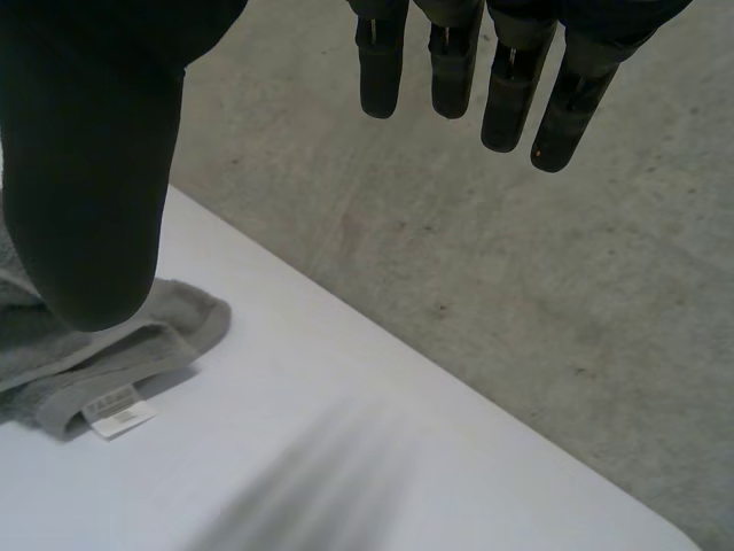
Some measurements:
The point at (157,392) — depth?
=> 0.365 m
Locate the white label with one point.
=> (118,409)
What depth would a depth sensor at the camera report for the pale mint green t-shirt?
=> not visible
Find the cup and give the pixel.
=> cup not found
